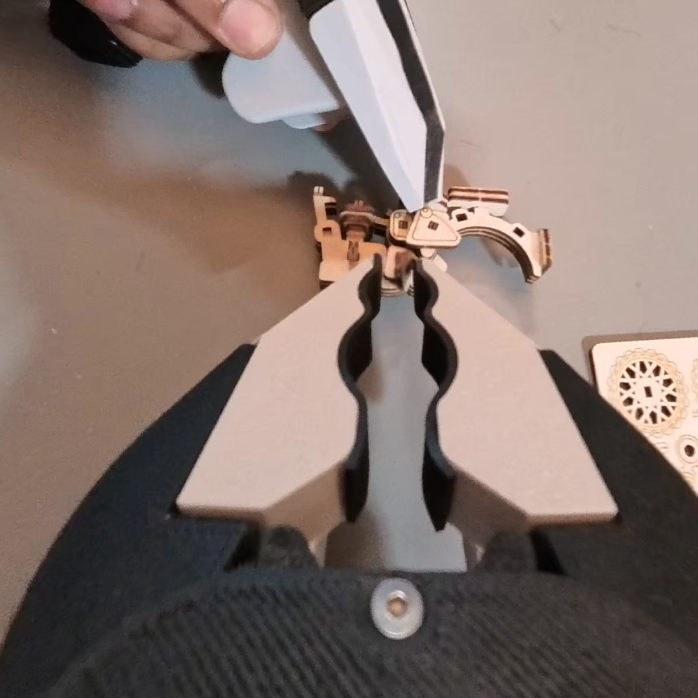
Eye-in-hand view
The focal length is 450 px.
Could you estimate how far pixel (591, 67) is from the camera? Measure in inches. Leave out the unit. 7.5
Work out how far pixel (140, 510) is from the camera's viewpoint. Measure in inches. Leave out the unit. 2.8
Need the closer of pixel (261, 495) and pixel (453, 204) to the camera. pixel (261, 495)
